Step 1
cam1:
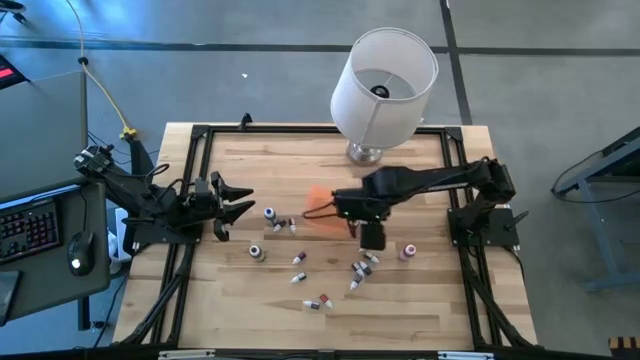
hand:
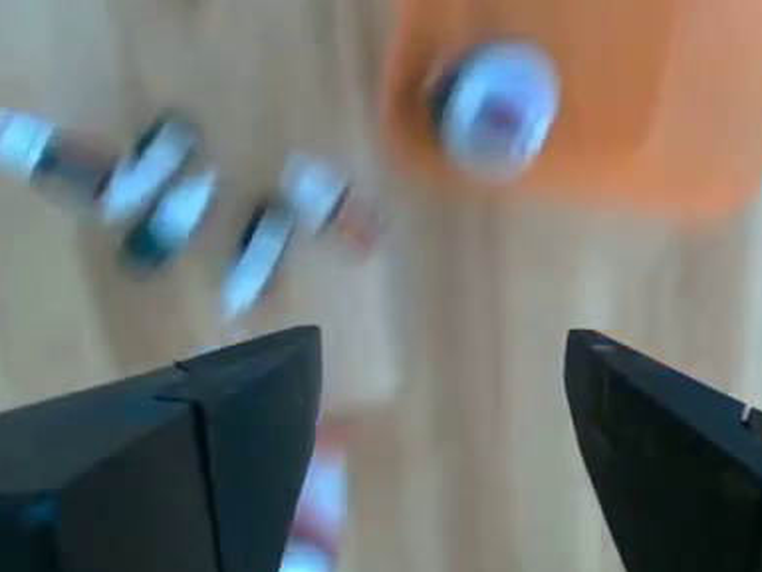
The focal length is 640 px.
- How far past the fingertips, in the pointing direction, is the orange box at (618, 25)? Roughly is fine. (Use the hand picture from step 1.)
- ~168 mm
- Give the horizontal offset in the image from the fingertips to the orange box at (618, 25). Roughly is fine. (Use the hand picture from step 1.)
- Right 77 mm
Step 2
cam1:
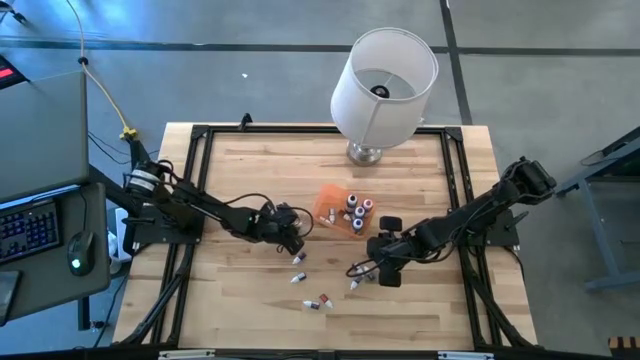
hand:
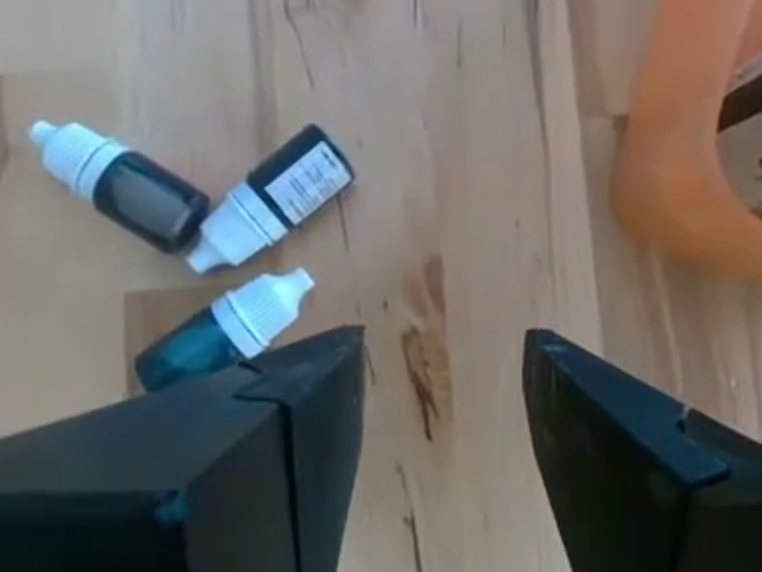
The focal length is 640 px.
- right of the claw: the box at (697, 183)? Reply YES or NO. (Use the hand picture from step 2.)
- YES
